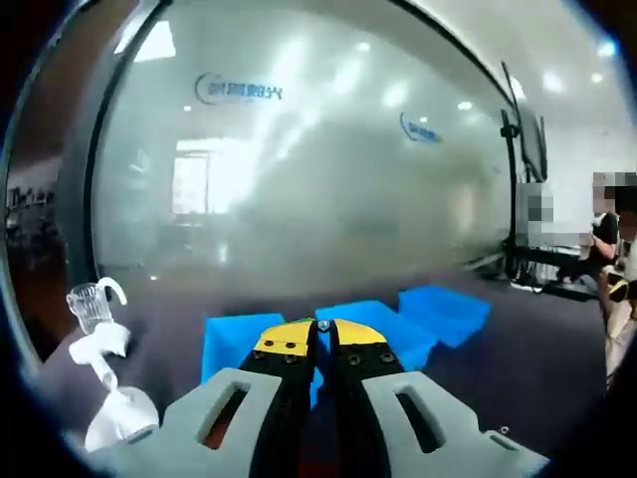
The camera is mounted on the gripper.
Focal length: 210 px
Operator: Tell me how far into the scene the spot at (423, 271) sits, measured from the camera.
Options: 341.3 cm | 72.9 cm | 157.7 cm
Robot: 72.9 cm
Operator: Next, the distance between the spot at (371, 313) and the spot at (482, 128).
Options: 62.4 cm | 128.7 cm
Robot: 128.7 cm
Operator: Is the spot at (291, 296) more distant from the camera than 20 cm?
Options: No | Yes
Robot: Yes
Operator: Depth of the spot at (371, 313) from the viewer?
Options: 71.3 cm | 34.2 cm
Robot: 34.2 cm
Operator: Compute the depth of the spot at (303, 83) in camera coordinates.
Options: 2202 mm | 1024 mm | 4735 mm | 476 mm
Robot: 476 mm
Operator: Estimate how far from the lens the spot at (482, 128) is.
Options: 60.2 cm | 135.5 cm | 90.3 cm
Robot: 90.3 cm
